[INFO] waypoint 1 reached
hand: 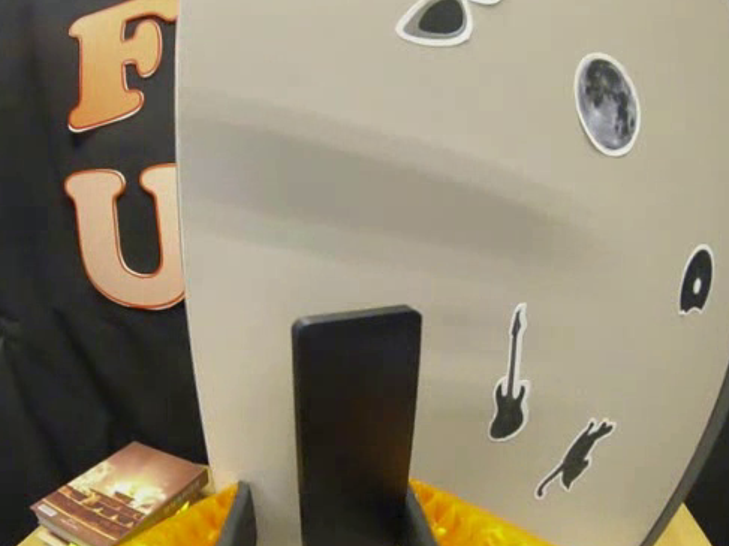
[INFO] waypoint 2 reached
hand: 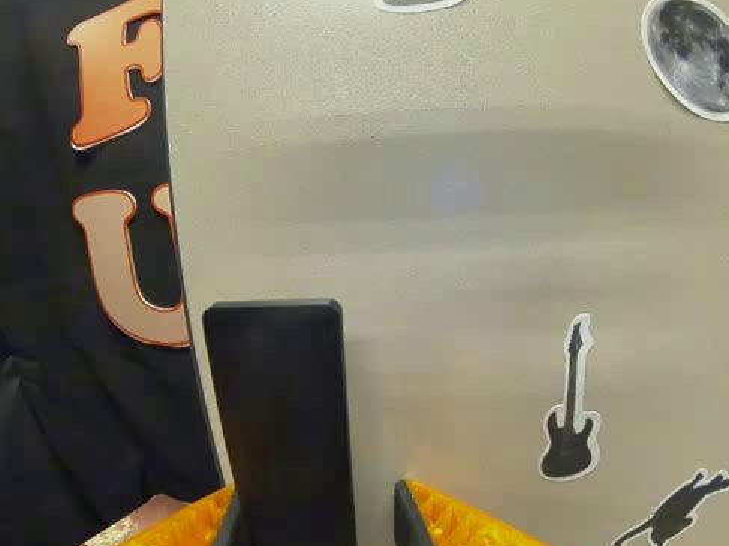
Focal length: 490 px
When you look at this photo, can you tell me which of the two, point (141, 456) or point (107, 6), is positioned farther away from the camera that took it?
point (141, 456)
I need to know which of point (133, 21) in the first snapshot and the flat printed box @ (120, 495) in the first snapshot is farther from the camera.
point (133, 21) in the first snapshot
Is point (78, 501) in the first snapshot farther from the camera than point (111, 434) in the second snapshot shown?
Nope.
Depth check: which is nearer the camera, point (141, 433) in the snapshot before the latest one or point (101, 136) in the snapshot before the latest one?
point (101, 136) in the snapshot before the latest one
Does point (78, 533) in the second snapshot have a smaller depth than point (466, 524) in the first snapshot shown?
Nope.
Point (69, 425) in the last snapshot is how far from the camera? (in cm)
79.0
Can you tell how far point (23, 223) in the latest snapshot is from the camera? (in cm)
73.8
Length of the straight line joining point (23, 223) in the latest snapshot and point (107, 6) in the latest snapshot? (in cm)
48.4
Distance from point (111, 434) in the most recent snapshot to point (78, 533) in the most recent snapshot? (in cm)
28.8
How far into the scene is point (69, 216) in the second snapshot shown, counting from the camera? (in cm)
72.8
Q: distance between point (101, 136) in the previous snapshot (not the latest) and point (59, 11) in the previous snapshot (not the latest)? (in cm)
37.6
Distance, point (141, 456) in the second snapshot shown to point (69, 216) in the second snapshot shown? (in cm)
54.4
